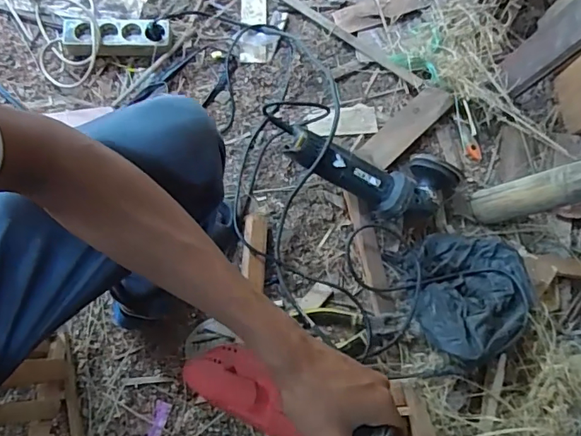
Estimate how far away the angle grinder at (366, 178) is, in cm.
81.5
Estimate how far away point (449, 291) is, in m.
0.695
